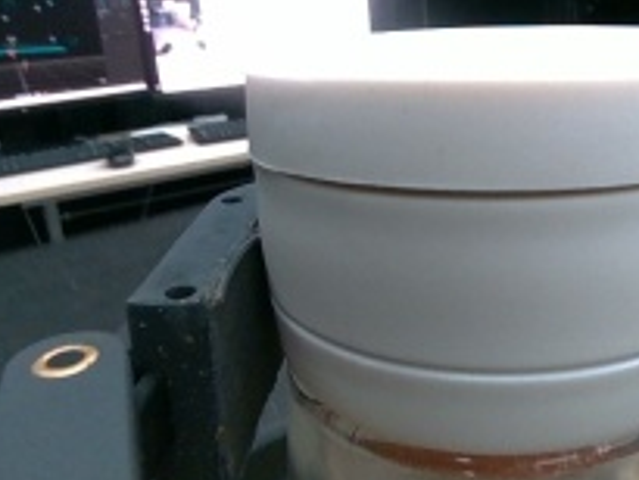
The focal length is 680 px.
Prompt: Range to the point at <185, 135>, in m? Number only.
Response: 2.099

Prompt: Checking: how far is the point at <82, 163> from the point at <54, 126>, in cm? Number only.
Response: 41.2

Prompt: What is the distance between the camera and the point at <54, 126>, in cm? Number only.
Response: 218.1

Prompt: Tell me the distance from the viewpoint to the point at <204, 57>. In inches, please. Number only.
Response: 88.1

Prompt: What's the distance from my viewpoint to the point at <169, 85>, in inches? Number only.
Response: 87.2

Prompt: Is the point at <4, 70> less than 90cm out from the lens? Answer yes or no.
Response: No

